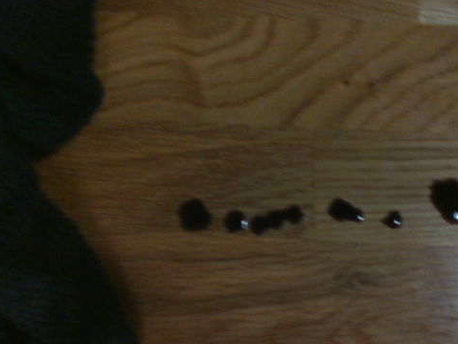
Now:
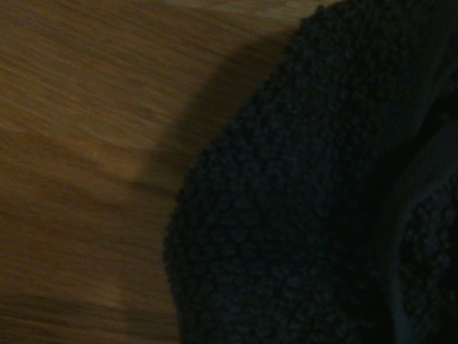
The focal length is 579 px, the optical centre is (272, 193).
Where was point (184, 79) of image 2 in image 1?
out of view
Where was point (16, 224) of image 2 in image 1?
out of view
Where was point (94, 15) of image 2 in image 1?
out of view
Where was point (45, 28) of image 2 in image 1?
out of view
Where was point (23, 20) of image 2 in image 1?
out of view
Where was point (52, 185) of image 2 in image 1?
out of view
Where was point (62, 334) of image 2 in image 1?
out of view
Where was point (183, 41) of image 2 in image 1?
out of view
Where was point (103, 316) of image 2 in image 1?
out of view
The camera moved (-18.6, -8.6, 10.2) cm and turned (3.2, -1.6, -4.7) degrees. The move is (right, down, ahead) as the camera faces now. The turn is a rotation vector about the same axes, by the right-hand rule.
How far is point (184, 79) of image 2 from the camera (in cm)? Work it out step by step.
In image 1: out of view, so can't triangulate
Estimated depth ≈ 19.6 cm
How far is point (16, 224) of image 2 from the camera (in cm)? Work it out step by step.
In image 1: out of view, so can't triangulate
Estimated depth ≈ 18.8 cm
